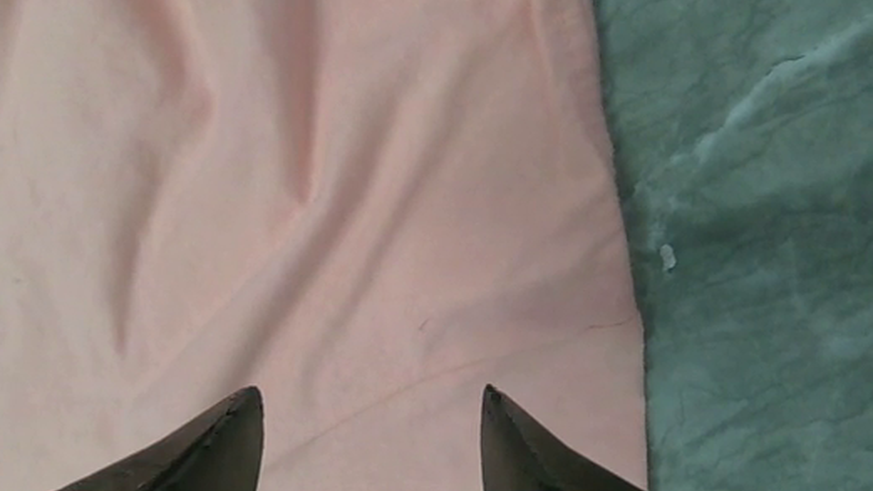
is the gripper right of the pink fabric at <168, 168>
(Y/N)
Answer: Y.
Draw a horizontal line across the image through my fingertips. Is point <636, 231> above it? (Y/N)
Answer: Y.
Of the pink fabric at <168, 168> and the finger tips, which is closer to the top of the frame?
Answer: The pink fabric at <168, 168>.
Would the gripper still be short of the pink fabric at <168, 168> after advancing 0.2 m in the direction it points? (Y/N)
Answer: N.
